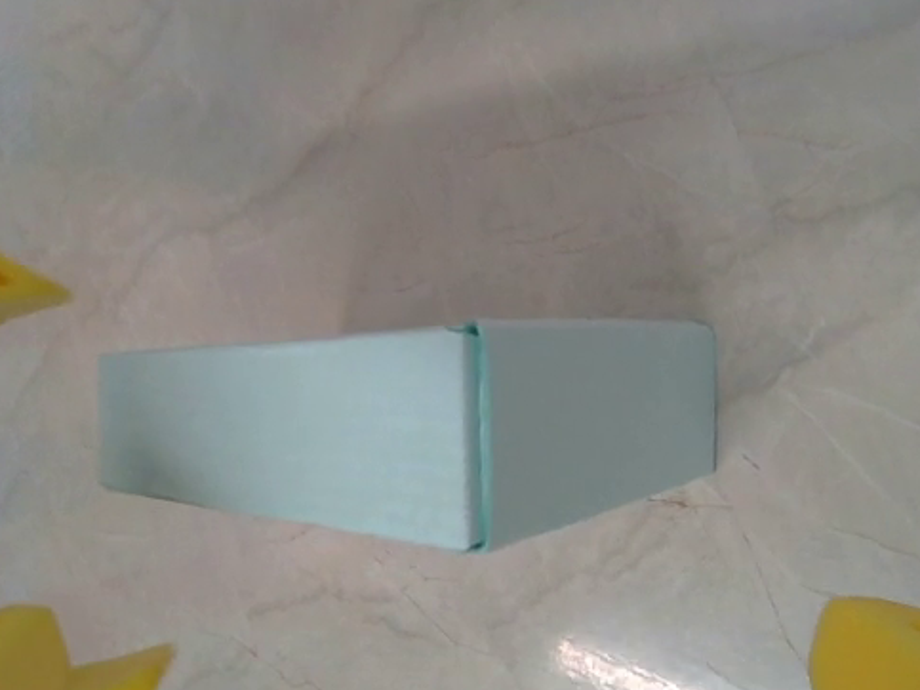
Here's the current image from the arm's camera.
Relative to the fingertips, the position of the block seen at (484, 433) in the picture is higher.
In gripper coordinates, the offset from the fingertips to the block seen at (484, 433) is 0.9 cm right, 0.3 cm up and 4.4 cm forward.
